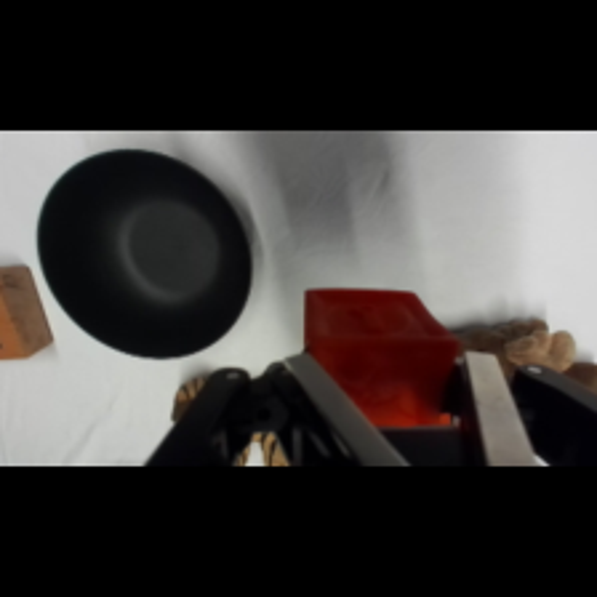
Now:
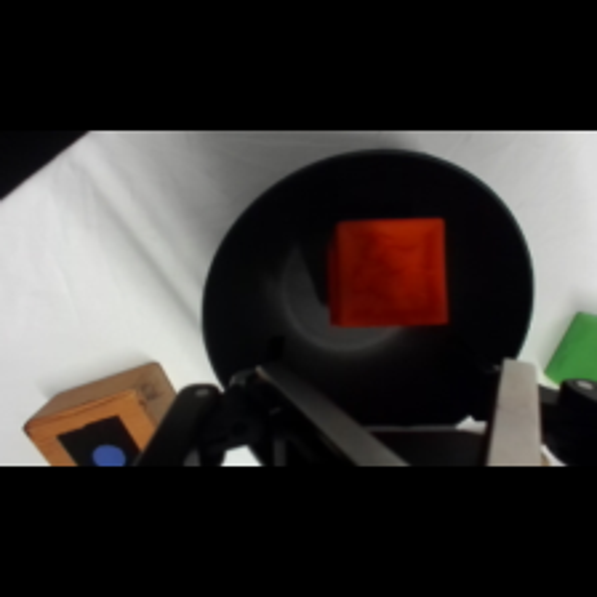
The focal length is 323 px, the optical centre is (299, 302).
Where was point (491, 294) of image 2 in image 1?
[243, 269]
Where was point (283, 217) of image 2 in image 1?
[122, 183]
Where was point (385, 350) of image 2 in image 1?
[194, 300]
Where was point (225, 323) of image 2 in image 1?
[62, 240]
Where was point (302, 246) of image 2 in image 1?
[145, 209]
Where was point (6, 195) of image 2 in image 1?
out of view
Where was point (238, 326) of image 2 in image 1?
[76, 247]
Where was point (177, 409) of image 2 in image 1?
on the gripper
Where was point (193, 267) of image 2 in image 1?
hidden
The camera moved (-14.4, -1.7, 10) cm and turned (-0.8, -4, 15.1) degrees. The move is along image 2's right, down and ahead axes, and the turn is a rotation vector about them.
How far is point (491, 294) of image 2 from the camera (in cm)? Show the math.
Same point in image 1: (243, 269)
Lens distortion: small
Without the rotation = (243, 269) rotated by (0.8, 4, -15.1) degrees = (259, 278)
Parallax in x = 259 − 491 = -232 px
Pixels from centre = 259 − 299 = -40 px
Depth = (focal length × move right − pixels from centre × move ahead) / parallax = (323 × (-14.4) − (-40) × 10) / (-232) = (-4651.2 − (-400)) / (-232) = -4251.2 / (-232) = 18.3 cm
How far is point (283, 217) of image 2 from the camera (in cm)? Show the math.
Same point in image 1: (122, 183)
Lens distortion: small
Without the rotation = (122, 183) rotated by (0.8, 4, -15.1) degrees = (125, 228)
Parallax in x = 125 − 283 = -158 px
Pixels from centre = 125 − 299 = -174 px
Depth = (focal length × move right − pixels from centre × move ahead) / parallax = (323 × (-14.4) − (-174) × 10) / (-158) = (-4651.2 − (-1740)) / (-158) = -2911.2 / (-158) = 18.4 cm
